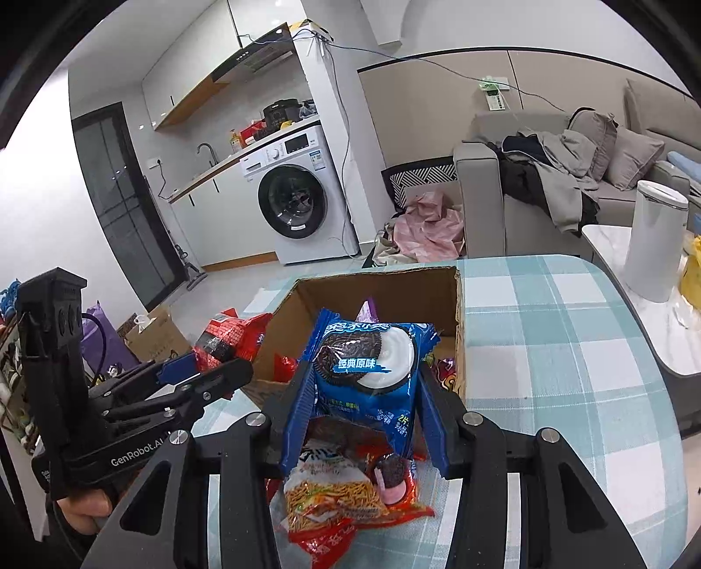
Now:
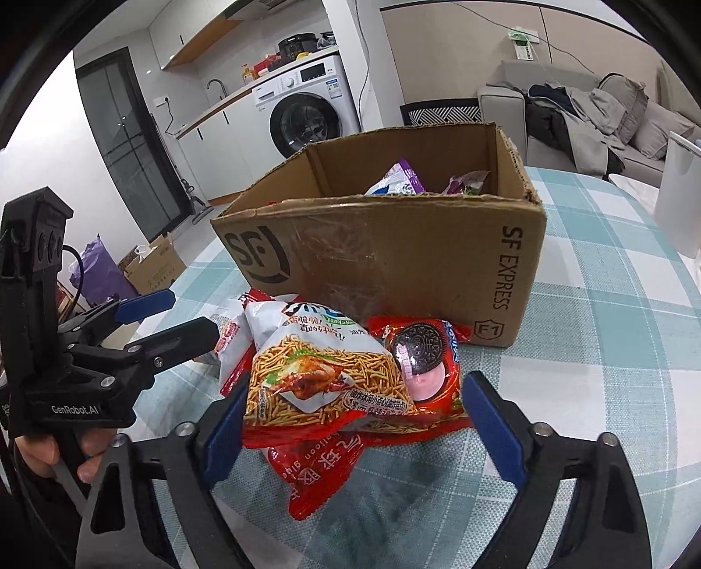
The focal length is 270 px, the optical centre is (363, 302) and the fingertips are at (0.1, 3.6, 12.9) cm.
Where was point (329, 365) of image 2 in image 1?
[330, 496]
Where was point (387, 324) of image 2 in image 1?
[368, 452]
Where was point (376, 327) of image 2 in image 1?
[360, 454]
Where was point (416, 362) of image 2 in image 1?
[387, 480]
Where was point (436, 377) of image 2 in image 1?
[400, 489]
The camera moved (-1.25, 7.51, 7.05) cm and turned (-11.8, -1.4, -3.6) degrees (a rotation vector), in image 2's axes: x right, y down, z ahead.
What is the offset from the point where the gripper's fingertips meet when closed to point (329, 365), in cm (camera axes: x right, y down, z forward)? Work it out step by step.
Same point in image 1: (330, 496)
Lens distortion: too large to triangulate
Estimated depth: about 10.4 cm
Right of the camera = (x - centre x) * depth / focal length = (329 - 363) * 10.4 / 270 = -1.3 cm
Down from the camera = (y - centre y) * depth / focal length = (365 - 302) * 10.4 / 270 = 2.4 cm
Offset = (right, down, depth) - fingertips = (-1.3, 2.4, 10.4) - (0.1, 3.6, 12.9) = (-1.4, -1.2, -2.5) cm
Between the fingers? maybe
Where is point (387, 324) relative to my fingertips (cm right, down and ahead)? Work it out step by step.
Same point in image 1: (368, 452)
Lens distortion: too large to triangulate
Estimated depth: about 16.8 cm
Right of the camera = (x - centre x) * depth / focal length = (387 - 363) * 16.8 / 270 = 1.5 cm
Down from the camera = (y - centre y) * depth / focal length = (324 - 302) * 16.8 / 270 = 1.4 cm
Offset = (right, down, depth) - fingertips = (1.5, 1.4, 16.8) - (0.1, 3.6, 12.9) = (1.4, -2.2, 3.9) cm
Between the fingers? no
